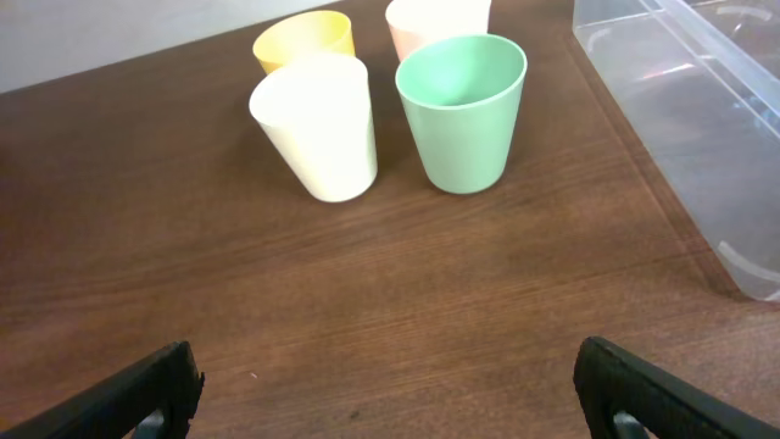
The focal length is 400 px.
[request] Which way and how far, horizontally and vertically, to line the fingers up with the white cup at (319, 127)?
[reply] 4.2 centimeters left / 1.8 centimeters up
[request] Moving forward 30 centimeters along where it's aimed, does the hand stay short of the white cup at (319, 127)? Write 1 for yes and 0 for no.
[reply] 0
